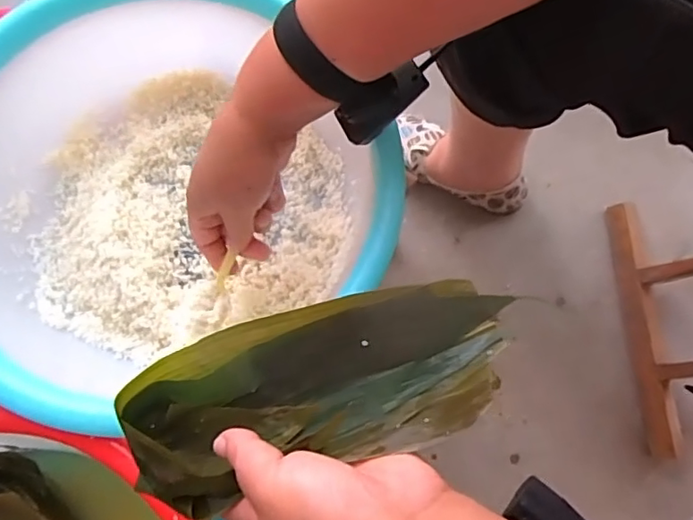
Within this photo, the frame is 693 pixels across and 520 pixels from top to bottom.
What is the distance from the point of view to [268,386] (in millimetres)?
326

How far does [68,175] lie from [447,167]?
424mm

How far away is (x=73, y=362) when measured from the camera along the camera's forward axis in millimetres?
468

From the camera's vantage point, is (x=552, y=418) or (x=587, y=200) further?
(x=587, y=200)

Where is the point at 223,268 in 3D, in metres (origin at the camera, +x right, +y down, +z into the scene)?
(-0.099, 0.007, 0.453)

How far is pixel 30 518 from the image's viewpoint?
0.42 metres

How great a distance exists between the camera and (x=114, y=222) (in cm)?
48.8

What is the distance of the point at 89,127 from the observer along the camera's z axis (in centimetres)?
53.0

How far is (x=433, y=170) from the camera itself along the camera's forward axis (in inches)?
28.35

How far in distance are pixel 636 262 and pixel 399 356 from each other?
0.54 metres

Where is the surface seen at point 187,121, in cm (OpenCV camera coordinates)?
(-15.4, -13.4, 53.8)

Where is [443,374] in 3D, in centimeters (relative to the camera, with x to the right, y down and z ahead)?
(5.1, 6.0, 29.8)

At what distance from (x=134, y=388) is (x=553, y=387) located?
55.9cm

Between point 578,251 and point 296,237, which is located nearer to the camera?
point 296,237

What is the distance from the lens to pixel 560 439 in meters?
0.71

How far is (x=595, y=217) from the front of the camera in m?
0.78

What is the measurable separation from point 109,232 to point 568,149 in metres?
0.61

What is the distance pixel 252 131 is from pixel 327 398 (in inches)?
6.94

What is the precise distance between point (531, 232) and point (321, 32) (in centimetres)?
54.4

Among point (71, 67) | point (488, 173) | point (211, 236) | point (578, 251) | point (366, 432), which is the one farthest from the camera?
point (578, 251)

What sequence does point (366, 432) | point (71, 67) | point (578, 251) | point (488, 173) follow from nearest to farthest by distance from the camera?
point (366, 432) → point (71, 67) → point (488, 173) → point (578, 251)

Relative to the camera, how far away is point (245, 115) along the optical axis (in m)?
0.36

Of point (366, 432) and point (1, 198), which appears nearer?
point (366, 432)
